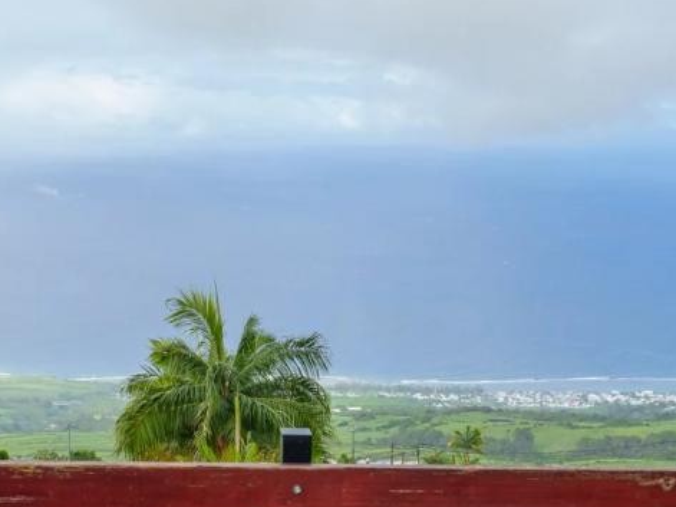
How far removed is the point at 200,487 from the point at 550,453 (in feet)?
38.9

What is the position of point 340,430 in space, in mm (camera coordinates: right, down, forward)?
(25, 2141, 16068)

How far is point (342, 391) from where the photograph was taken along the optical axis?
2255 cm

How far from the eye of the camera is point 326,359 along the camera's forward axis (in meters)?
14.6

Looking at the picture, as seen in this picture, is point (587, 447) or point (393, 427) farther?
point (393, 427)

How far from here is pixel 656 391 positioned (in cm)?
3147

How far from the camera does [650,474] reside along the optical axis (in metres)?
2.51

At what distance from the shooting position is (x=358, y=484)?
2.44 metres

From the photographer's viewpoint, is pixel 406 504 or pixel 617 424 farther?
pixel 617 424

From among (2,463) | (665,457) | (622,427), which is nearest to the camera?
(2,463)

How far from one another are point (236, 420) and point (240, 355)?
3.10ft

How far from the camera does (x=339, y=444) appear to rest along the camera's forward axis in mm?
14963

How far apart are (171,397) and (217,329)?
83 centimetres

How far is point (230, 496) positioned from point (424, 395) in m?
40.5

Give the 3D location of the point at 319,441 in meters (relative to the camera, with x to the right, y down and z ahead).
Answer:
(-0.19, 1.84, 12.96)

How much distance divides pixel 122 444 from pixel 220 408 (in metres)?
1.11

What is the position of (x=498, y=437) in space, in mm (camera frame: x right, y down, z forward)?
(1846, 2123, 15445)

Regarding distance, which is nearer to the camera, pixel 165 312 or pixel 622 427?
pixel 165 312

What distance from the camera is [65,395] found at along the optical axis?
3984 cm

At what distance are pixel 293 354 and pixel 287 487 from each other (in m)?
11.8

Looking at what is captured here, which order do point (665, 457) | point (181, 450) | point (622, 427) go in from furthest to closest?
point (622, 427) → point (181, 450) → point (665, 457)

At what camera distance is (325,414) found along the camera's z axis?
1415cm

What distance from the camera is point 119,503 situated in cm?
240
